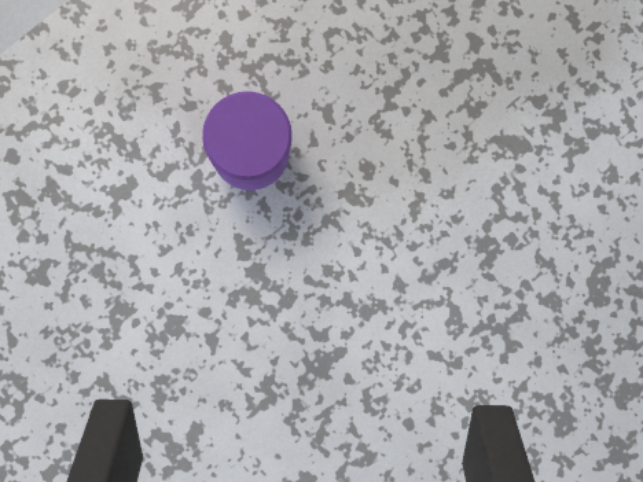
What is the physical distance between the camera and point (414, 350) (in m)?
0.220

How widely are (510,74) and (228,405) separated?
0.142 metres

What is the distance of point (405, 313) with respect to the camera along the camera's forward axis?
0.722 ft

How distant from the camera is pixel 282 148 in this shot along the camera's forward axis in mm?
188

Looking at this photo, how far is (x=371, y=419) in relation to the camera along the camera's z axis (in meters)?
0.218

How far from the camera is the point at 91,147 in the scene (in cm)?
21.4

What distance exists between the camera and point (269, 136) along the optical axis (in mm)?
187

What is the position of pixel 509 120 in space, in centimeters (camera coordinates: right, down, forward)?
(6.2, -4.0, 22.4)

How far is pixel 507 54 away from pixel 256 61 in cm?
8.3

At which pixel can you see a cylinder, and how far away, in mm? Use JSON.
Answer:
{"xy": [247, 139], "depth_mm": 187}

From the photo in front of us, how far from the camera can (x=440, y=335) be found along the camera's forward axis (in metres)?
0.221

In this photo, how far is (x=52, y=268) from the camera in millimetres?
212

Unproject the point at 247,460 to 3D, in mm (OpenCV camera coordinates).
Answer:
(-23, 69, 215)
